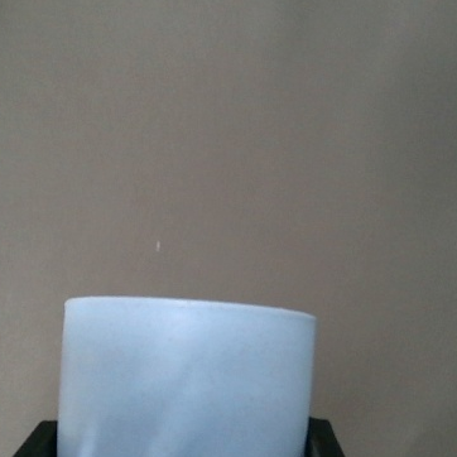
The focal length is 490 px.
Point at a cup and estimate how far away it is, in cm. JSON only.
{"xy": [184, 393], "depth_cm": 10.9}
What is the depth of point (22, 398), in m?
0.543
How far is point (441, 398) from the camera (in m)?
0.523
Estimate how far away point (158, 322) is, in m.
0.109
